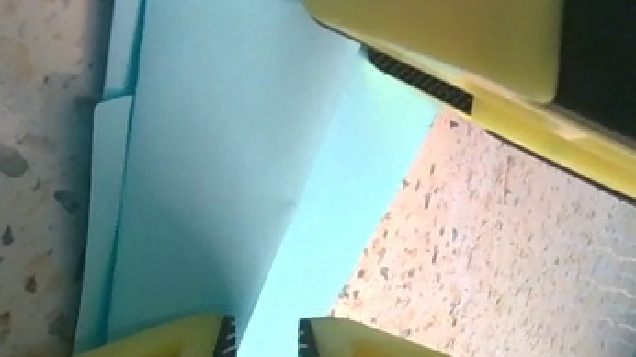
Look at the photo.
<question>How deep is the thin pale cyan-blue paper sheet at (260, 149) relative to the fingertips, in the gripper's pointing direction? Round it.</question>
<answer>Roughly 2 cm.</answer>
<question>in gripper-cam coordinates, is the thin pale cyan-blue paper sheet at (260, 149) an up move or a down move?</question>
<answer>It's up.</answer>
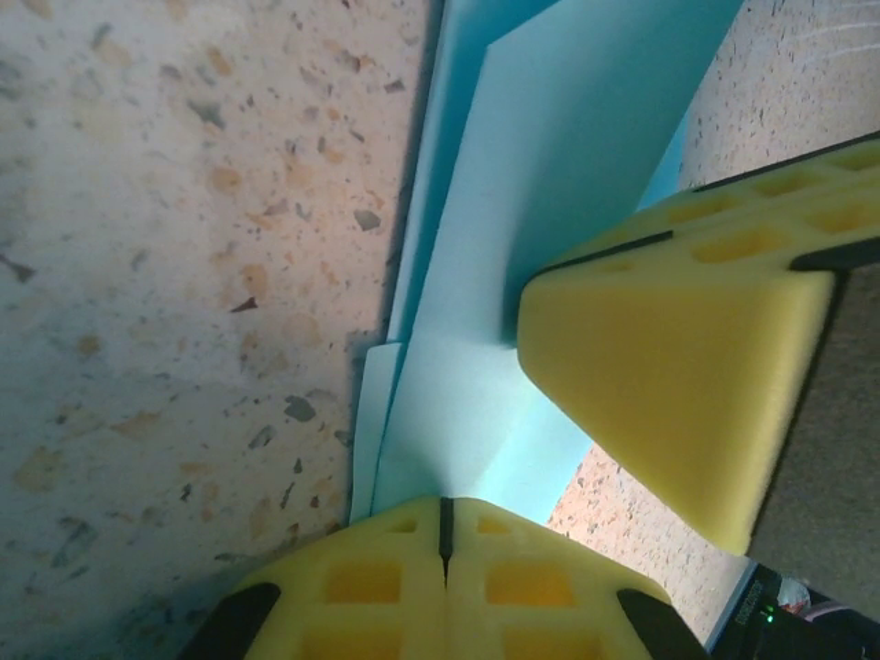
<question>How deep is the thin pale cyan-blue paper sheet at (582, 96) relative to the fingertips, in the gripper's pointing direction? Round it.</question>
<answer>Roughly 2 cm.</answer>
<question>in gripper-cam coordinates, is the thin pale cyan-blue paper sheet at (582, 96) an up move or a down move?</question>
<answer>It's up.</answer>
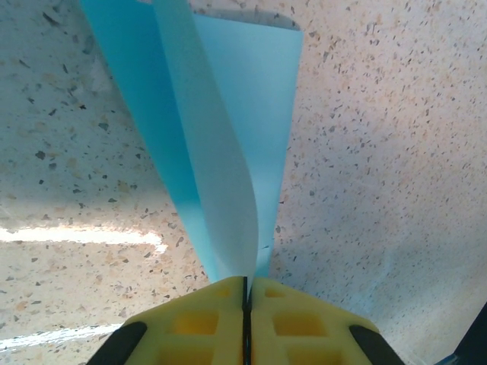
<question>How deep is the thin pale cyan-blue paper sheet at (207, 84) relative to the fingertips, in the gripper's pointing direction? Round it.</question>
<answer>Roughly 3 cm.</answer>
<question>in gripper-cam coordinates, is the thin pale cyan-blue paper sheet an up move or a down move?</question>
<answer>It's up.</answer>
